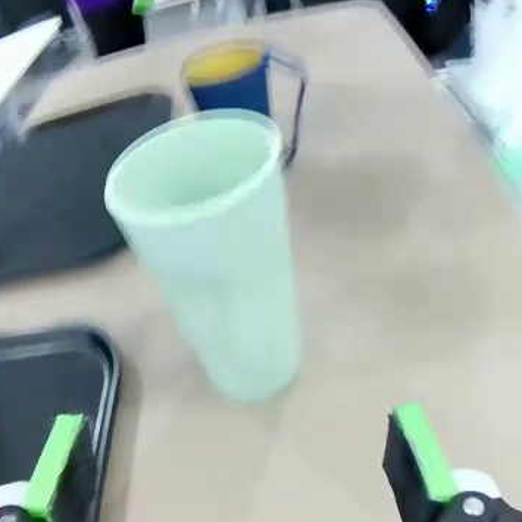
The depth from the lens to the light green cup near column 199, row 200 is 31.1cm.
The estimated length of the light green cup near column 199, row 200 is 16.2cm.
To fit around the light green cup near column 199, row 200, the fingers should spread 7.5cm.
